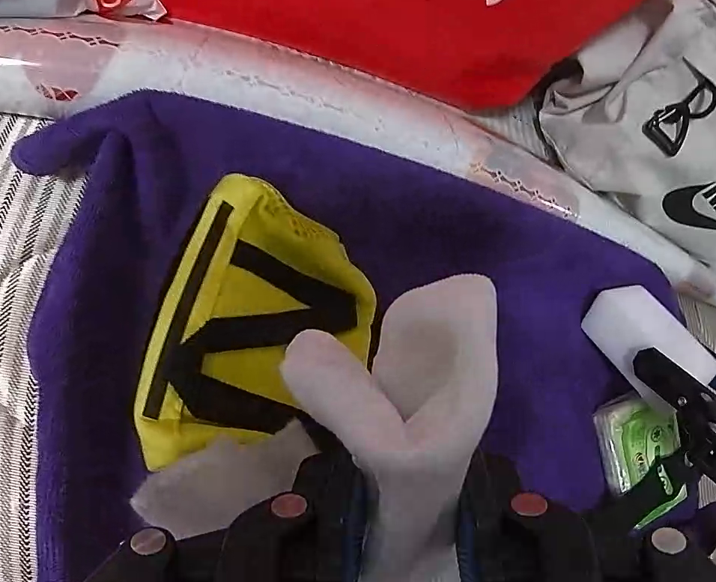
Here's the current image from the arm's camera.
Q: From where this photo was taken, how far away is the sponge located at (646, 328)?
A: 22.2 cm.
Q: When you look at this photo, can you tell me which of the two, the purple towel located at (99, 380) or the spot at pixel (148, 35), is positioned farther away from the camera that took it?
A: The spot at pixel (148, 35).
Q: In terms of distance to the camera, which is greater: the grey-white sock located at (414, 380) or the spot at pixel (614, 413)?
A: The spot at pixel (614, 413).
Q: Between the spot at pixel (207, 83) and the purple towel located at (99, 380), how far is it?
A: 11.0 cm.
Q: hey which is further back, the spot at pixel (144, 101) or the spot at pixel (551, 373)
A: The spot at pixel (551, 373).
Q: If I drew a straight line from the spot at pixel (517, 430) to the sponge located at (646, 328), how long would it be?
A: 9.9 cm.
